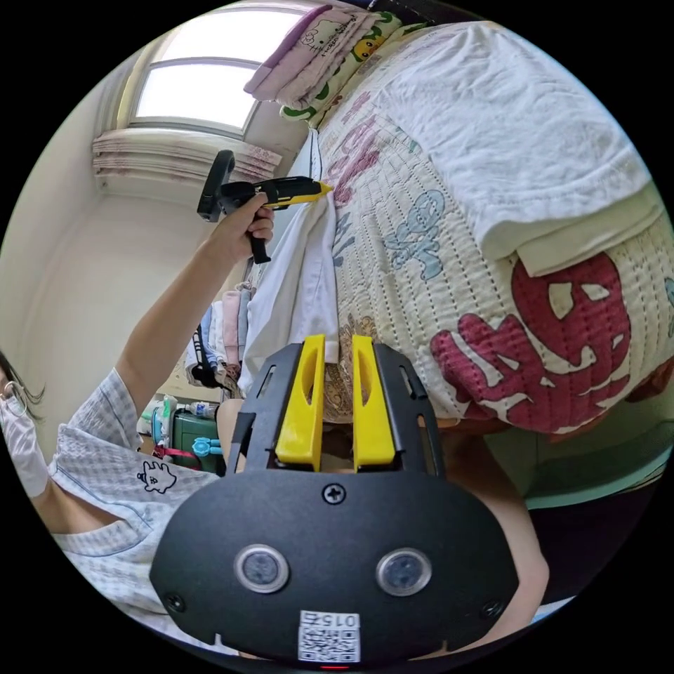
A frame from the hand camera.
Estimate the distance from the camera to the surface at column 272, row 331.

~0.390 m

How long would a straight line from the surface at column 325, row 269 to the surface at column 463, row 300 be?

~0.264 m

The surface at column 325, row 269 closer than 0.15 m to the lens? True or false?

false

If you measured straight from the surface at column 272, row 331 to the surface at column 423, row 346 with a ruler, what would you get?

~0.301 m

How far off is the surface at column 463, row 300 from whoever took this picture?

~0.156 m

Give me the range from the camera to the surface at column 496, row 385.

~0.137 m

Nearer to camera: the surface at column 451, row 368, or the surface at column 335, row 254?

the surface at column 451, row 368

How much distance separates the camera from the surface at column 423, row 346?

~0.192 m

